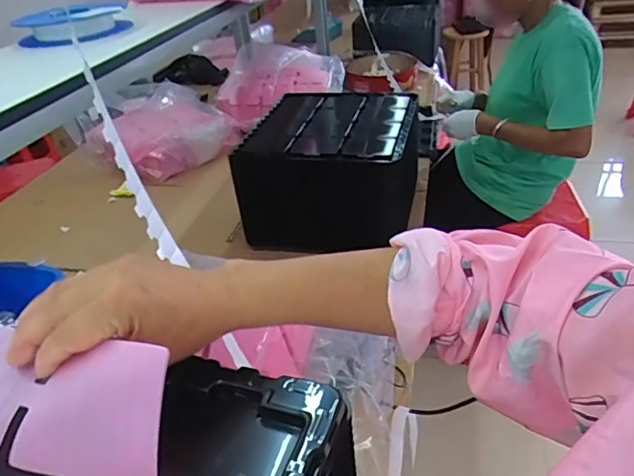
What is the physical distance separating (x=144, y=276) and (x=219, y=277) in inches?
1.79

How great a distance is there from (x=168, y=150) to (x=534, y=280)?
126.3 cm

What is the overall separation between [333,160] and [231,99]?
0.77 metres

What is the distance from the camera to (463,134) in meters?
1.41

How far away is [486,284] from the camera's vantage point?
321mm

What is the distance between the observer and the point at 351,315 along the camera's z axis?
33.4cm

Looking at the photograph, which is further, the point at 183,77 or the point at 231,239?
the point at 183,77

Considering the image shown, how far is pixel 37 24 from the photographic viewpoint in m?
0.92

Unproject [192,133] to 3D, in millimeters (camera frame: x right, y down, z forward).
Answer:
(-361, -302, 1451)

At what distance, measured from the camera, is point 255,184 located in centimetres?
105.0

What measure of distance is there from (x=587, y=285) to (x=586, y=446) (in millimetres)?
92

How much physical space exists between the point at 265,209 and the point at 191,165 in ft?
1.59

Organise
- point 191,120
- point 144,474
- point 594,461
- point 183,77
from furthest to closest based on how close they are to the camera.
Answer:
point 183,77 > point 191,120 > point 144,474 > point 594,461

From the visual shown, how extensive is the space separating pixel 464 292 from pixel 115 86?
4.970 feet

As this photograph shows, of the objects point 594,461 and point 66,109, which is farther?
point 66,109

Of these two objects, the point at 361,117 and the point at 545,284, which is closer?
the point at 545,284

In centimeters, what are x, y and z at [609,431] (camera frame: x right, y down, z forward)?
(12.8, 8.5, 21.8)

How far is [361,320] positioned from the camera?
0.34 metres

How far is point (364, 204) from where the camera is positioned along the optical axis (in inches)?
39.93

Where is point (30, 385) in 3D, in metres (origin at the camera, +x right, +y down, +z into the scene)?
(-0.167, 0.086, 0.292)

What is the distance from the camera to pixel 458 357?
1.188 feet

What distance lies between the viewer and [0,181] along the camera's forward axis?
223.0 cm

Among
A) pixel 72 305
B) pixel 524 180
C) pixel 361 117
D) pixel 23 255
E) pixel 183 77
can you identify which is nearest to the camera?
pixel 72 305
